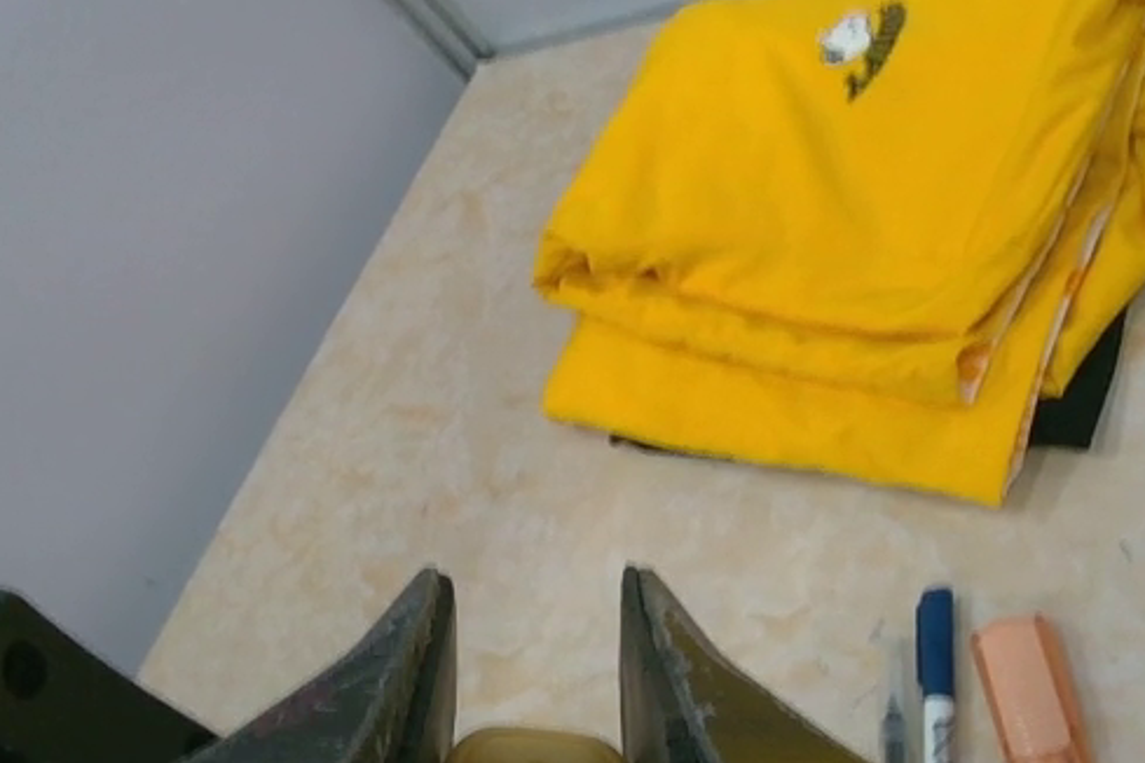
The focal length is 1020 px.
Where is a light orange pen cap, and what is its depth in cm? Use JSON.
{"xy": [1015, 644], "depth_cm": 34.0}
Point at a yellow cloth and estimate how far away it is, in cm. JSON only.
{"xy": [865, 228], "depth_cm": 44.2}
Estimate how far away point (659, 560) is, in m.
0.468
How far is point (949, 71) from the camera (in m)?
0.438
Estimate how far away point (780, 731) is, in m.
0.089
